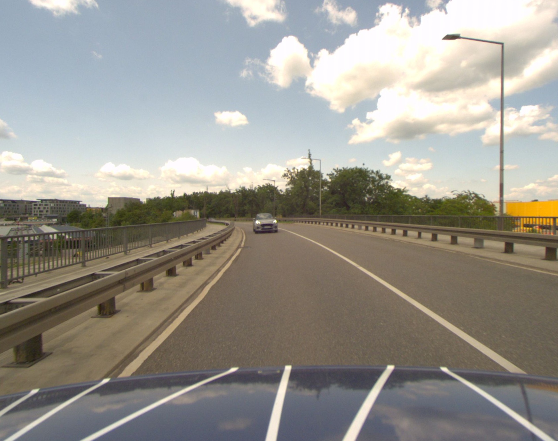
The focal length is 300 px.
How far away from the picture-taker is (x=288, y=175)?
52.4 m

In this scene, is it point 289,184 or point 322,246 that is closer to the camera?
point 322,246

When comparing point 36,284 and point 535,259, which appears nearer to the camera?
point 36,284

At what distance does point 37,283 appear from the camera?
7.08m

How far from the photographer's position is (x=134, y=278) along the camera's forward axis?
463cm

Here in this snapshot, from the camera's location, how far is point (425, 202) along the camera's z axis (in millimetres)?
49204

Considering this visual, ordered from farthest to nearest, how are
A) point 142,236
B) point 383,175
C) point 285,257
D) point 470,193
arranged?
point 470,193, point 383,175, point 142,236, point 285,257

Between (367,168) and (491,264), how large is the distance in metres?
37.7

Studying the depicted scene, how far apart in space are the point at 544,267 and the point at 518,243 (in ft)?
2.89

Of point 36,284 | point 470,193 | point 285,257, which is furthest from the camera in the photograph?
point 470,193

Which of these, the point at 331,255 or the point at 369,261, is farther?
the point at 331,255

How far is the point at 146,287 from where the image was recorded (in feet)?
16.7

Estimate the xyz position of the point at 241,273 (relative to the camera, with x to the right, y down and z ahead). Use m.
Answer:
(-1.05, 1.50, 8.64)

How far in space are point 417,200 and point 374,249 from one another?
47.0m

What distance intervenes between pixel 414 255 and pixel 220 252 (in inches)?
296

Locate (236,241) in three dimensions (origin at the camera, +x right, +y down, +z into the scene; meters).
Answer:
(-2.36, 1.21, 17.37)

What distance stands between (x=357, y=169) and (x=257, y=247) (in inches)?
1288

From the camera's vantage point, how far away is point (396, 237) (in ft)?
52.1

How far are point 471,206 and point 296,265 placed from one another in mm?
45459

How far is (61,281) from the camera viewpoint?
721 centimetres

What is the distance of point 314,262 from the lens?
387 inches

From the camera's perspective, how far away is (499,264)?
789cm

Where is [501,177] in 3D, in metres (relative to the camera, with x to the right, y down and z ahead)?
(9.53, -1.81, 12.59)
